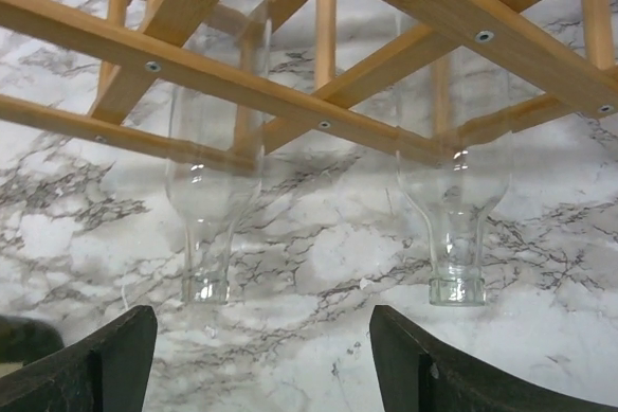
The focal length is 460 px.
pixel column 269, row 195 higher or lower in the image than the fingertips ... higher
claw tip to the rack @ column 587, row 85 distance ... 8.0 inches
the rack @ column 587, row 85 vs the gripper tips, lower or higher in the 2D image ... higher
